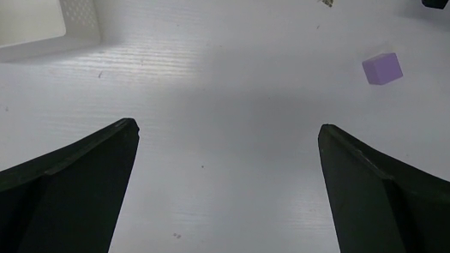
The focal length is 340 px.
Suppose two copies of the light purple cube at (x=381, y=69) slid sideways at the same speed in opposite directions. Which way, right or left, is the one that exits the photo last going?

Left.

Nudging the light purple cube at (x=381, y=69) sideways with fingers on its left side in the camera's view: away from the gripper or toward the gripper?

Away from the gripper.

Would the translucent white perforated box at (x=29, y=3) appear on the right or left if this photo were shown mirrored?

Right.

